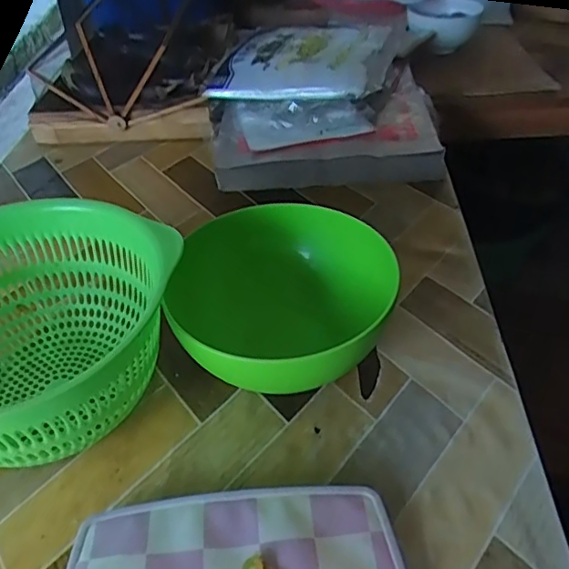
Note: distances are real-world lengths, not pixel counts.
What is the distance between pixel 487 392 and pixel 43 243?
1.285 feet

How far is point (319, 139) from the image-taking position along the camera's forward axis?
68.4cm

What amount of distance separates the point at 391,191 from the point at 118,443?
39.1 centimetres

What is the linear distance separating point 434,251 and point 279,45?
13.78 inches

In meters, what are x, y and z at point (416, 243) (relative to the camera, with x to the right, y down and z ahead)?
(0.140, -0.044, 0.606)

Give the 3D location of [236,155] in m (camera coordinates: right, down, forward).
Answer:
(-0.057, -0.154, 0.684)

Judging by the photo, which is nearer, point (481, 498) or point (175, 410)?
point (481, 498)

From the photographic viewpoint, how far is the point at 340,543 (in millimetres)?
362

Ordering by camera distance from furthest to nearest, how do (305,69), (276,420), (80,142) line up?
1. (80,142)
2. (305,69)
3. (276,420)

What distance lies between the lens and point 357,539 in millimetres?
364

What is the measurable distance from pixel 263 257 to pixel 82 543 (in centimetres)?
25.4

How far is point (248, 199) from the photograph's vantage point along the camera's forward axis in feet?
2.19

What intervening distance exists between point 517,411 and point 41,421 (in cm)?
34.4

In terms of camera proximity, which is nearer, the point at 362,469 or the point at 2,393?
the point at 362,469

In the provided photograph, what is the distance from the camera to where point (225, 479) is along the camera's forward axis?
415 millimetres

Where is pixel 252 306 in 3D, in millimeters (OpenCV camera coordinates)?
(-28, 19, 493)

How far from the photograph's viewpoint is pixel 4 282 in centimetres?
49.4

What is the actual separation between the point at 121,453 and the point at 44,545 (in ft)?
0.25

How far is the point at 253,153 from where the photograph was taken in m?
0.68

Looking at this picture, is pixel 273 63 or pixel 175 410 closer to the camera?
pixel 175 410

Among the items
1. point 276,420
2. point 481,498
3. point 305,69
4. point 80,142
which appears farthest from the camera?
point 80,142

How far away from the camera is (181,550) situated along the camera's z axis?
36.2cm

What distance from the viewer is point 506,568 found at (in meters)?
0.36
